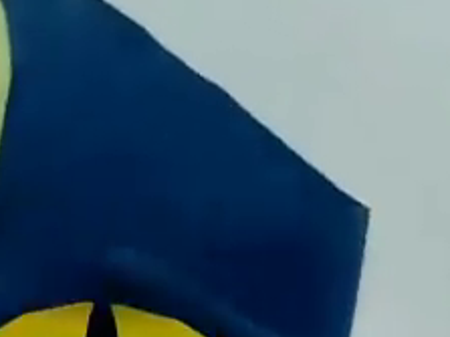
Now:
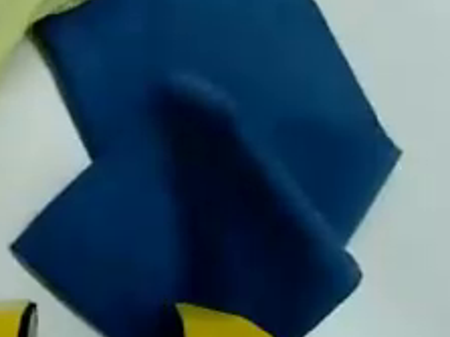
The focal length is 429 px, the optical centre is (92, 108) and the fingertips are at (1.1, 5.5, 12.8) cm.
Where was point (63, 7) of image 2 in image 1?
out of view
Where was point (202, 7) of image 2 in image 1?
[105, 155]
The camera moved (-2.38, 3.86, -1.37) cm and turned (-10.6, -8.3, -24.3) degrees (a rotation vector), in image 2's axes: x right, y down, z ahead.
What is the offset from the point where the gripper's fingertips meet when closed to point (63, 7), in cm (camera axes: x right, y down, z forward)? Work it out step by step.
Match in image 1: out of view, so can't triangulate
Estimated depth ≈ 17.1 cm
Right of the camera = (x - centre x) · depth / focal length = (63 - 92) · 17.1 / 429 = -1.2 cm
Down from the camera = (y - centre y) · depth / focal length = (7 - 108) · 17.1 / 429 = -4.0 cm
Offset = (right, down, depth) - fingertips = (-1.2, -4.0, 17.1) - (1.1, 5.5, 12.8) = (-2.3, -9.5, 4.3) cm
Between the fingers? no
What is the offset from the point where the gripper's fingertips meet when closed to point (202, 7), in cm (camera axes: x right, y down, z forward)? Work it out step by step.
Match in image 1: (105, 155)
Lens distortion: small
Corrected for the turn = (105, 155) rotated by (10.6, 8.3, 24.3) degrees = (162, 92)
Parallax in y = 92 - 7 = 85 px
Pixels from centre = 92 - 108 = -16 px
Depth = (focal length · move down - pixels from centre · move ahead) / parallax = (429 · 3.86 - (-16) · (-1.37)) / 85 = (1655.94 - 21.92) / 85 = 1634.02 / 85 = 19.2 cm
Right of the camera ≈ 5.2 cm
Down from the camera ≈ -4.8 cm
Offset = (right, down, depth) - fingertips = (5.2, -4.8, 19.2) - (1.1, 5.5, 12.8) = (4.1, -10.3, 6.4) cm
Between the fingers? no
